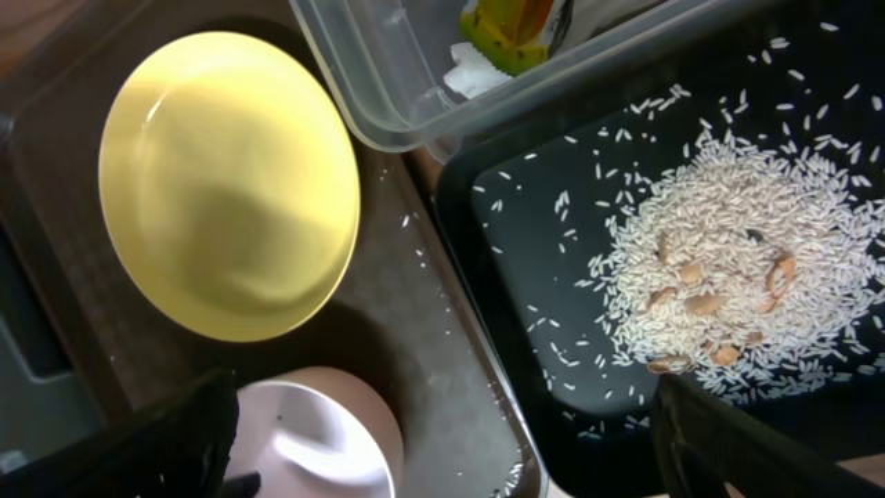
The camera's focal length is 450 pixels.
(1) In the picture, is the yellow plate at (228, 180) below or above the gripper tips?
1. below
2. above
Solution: 2
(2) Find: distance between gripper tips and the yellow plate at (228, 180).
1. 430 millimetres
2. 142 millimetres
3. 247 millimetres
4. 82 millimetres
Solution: 3
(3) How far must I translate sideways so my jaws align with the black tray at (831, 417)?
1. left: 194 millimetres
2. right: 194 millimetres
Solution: 2
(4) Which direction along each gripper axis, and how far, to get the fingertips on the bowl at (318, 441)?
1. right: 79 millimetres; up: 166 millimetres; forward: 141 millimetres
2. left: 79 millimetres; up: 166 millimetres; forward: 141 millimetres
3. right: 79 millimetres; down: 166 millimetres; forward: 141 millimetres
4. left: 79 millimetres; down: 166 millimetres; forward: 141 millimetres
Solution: 4
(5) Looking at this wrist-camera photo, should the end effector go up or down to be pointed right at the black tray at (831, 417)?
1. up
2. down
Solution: 2
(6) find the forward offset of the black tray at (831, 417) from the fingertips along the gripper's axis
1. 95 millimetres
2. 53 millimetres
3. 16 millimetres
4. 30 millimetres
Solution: 1
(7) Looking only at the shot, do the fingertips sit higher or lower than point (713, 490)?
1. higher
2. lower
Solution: 1
